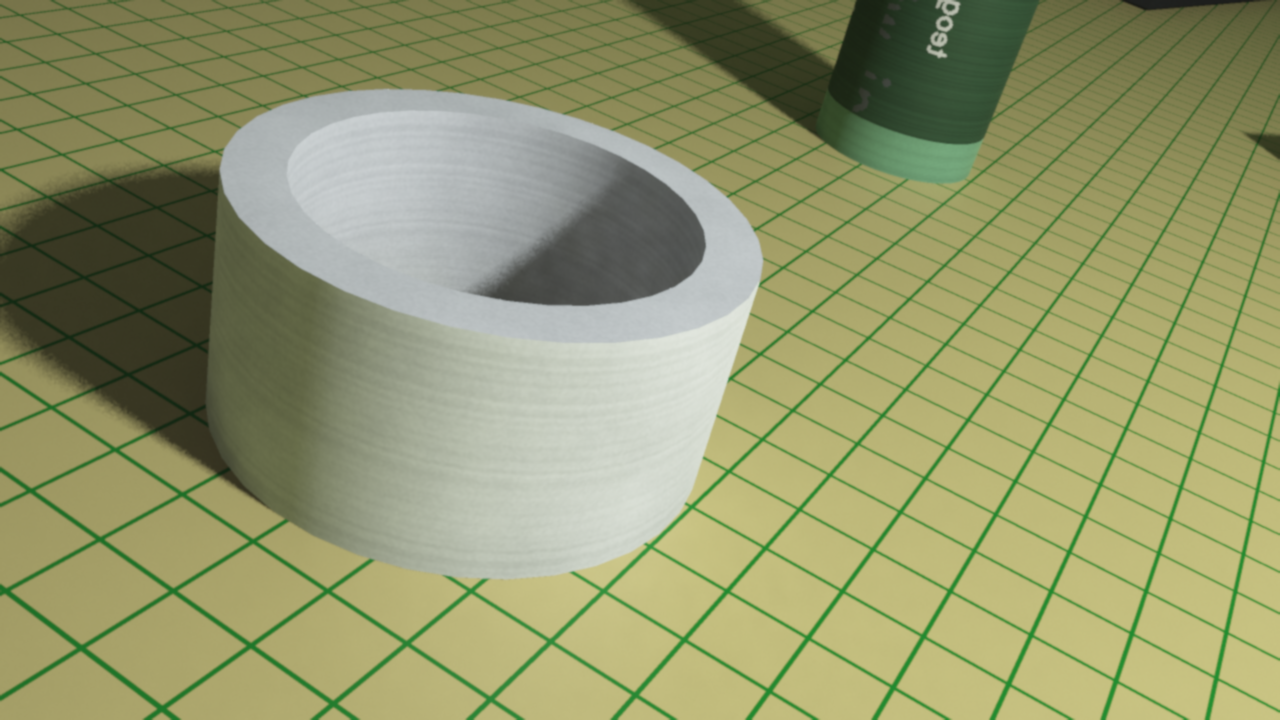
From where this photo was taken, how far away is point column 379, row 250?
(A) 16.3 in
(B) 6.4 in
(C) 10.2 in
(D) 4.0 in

C

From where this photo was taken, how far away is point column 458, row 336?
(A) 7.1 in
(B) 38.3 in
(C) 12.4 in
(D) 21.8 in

A

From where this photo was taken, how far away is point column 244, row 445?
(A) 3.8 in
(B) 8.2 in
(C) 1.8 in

B

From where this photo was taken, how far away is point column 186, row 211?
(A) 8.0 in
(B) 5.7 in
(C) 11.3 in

C

